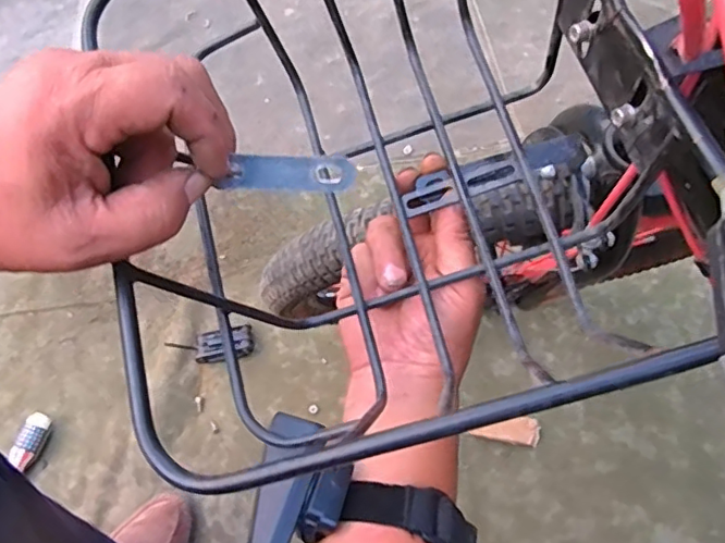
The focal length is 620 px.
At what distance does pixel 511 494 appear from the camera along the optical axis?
2.603 ft

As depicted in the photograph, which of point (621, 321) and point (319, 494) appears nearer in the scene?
point (319, 494)

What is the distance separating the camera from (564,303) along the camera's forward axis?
92.3 cm

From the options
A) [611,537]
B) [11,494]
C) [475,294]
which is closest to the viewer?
[475,294]

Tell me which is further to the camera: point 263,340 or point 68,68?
point 263,340

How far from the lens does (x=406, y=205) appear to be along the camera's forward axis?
1.204ft

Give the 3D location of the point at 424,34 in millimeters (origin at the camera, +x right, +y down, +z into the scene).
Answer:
(125, -485, 1257)

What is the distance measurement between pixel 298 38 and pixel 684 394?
0.954m

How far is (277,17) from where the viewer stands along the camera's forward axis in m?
1.310

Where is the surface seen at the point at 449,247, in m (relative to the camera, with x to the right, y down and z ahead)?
(0.051, -0.014, 0.364)

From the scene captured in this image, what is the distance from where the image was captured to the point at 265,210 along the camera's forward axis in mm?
1096

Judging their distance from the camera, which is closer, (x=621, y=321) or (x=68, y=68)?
(x=68, y=68)

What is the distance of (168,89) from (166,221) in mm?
52

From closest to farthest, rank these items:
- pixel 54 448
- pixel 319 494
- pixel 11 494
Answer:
pixel 319 494, pixel 11 494, pixel 54 448

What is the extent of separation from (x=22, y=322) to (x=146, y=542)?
0.447 metres

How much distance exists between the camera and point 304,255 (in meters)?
0.536

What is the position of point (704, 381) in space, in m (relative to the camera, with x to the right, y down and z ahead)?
(0.464, 0.148, 0.856)

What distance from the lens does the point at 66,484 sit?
841 millimetres

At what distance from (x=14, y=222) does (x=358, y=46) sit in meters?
1.088

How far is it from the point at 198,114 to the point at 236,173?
0.135 feet

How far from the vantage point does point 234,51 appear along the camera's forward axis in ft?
4.124

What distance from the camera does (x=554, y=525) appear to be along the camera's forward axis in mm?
778

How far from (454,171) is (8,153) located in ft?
0.761
